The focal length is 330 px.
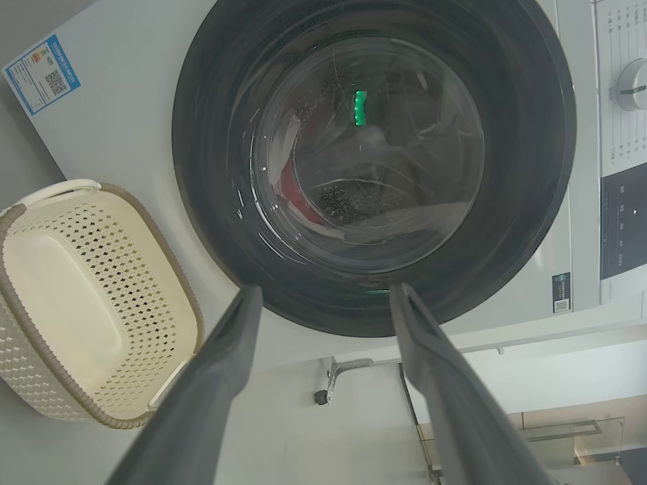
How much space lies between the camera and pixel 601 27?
0.958 feet

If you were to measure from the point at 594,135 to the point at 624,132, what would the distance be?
33 millimetres

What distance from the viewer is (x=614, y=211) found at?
0.379m

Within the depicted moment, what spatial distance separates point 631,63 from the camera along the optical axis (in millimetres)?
302

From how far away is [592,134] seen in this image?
34.2 cm

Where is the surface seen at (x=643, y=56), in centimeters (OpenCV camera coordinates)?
(30.5, -17.6, 29.7)

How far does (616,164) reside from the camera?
1.168 ft

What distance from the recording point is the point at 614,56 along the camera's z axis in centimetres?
30.1

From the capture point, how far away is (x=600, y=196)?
1.228ft

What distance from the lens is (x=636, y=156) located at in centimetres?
35.2

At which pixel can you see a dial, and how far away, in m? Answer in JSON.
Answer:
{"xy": [642, 83], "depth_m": 0.307}

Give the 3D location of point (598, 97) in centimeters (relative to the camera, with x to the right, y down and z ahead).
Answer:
(27.7, -14.6, 32.3)
